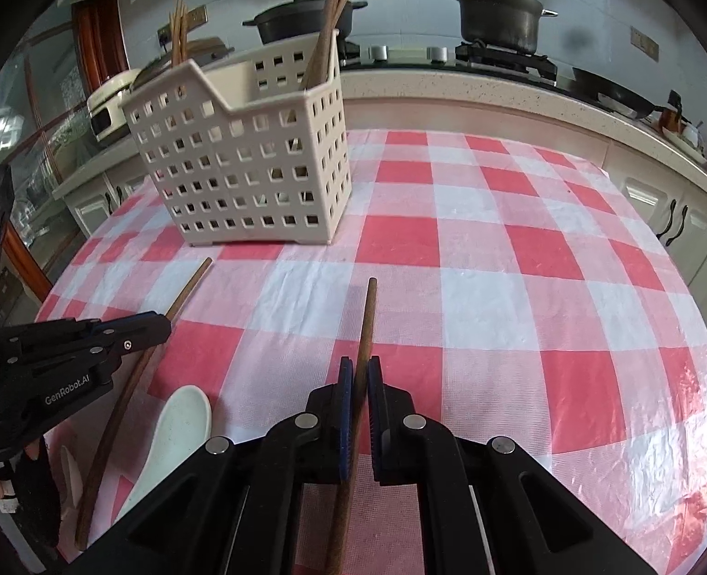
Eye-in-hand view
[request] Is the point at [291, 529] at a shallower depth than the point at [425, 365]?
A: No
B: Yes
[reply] B
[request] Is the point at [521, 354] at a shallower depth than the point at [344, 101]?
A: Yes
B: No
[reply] A
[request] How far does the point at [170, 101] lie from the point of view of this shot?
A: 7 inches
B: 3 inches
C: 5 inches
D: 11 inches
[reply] C
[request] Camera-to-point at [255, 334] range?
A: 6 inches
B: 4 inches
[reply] A
